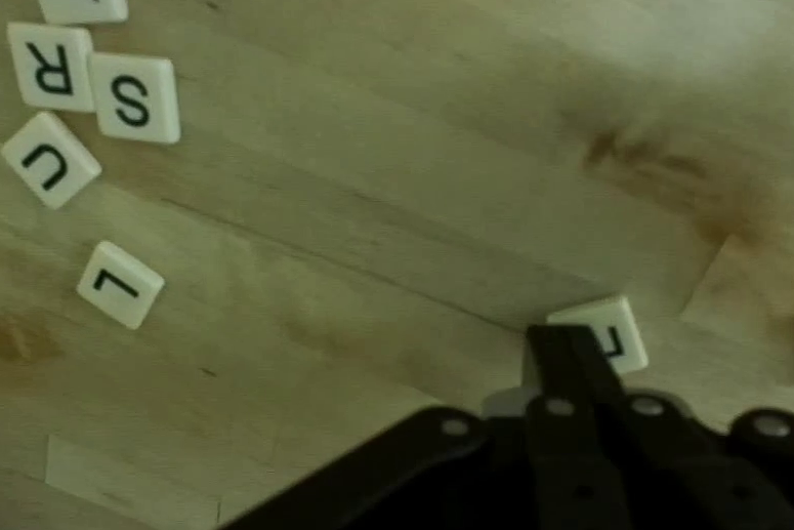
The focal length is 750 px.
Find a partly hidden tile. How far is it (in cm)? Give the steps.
Location: (133, 80)
Edge pixels: (135, 55), (135, 139)
Size in the image = 139 − 55 = 84 px
Actual size ≈ 1.9 cm
Depth = focal length × actual size / size in the image = 750 × 1.9 / 84 = 17.0 cm
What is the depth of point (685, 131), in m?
0.152
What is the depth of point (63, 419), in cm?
23.2
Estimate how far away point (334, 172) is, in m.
0.172
